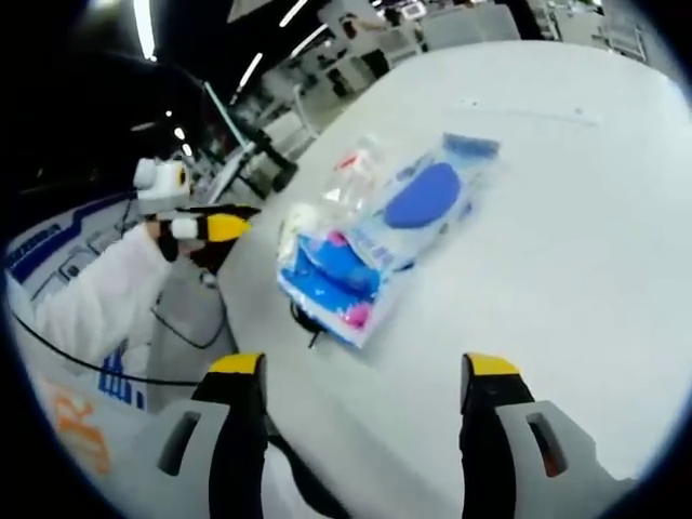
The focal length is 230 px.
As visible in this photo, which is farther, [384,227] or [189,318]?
[189,318]

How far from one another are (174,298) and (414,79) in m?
0.896

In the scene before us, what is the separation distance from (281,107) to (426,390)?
4.900 metres

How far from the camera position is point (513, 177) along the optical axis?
20.8 centimetres

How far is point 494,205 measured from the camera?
0.209 m

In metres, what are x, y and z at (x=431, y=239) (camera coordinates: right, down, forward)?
(0.073, -0.014, 0.220)

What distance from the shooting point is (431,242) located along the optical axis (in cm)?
23.5

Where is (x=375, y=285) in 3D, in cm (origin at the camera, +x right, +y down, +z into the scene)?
(1.4, 2.8, 19.2)

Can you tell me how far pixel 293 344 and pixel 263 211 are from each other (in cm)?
44.1

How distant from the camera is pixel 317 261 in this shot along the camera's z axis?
0.788 feet

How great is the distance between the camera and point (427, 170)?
276 millimetres

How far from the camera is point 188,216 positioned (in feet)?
0.658

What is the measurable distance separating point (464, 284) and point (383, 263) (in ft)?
0.270

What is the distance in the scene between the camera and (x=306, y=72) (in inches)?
129.58

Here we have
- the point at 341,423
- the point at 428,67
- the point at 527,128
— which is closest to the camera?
the point at 341,423

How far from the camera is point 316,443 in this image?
0.590 ft

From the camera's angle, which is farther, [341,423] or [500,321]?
[341,423]

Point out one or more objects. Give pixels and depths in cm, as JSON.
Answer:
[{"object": "cup", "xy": [301, 221], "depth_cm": 31.5}, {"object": "blue package", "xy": [416, 200], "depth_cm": 26.0}, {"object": "bottle", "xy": [351, 173], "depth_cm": 31.8}]
